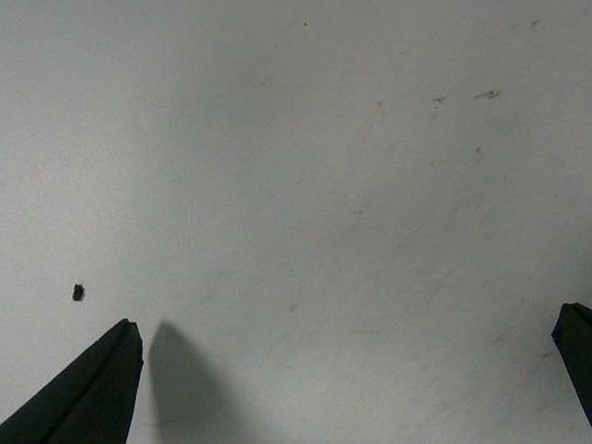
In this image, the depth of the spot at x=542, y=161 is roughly 10.8 cm.
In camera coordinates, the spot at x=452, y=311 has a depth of 10.4 cm.
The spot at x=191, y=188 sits 11.0 cm from the camera.
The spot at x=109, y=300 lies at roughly 10.9 cm from the camera.
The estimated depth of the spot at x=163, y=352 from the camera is 10.7 cm.
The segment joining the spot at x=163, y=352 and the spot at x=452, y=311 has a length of 5.9 cm.
